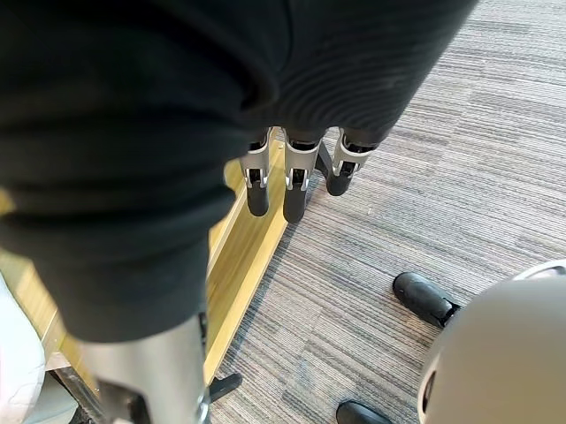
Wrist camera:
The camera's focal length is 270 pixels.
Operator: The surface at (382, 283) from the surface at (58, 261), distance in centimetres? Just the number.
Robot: 57.5
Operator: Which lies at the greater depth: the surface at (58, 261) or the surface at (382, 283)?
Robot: surface at (382, 283)
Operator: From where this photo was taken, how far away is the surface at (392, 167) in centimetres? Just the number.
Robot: 58.4
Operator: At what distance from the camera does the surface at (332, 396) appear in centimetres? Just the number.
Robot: 54.4
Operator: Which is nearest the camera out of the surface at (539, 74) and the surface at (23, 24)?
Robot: surface at (23, 24)
